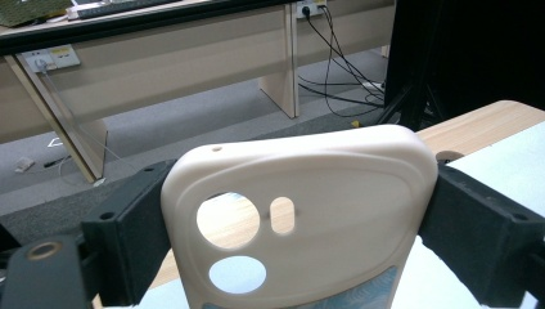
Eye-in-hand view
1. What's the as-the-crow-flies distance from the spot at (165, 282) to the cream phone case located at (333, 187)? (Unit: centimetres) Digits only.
29.7
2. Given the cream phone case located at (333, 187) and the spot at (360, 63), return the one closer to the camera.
cream phone case located at (333, 187)
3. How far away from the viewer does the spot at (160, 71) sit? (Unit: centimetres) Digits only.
134.6
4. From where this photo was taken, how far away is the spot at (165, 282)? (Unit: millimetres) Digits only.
307
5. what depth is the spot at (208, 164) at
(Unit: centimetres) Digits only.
7.4
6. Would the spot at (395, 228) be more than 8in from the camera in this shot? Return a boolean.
False
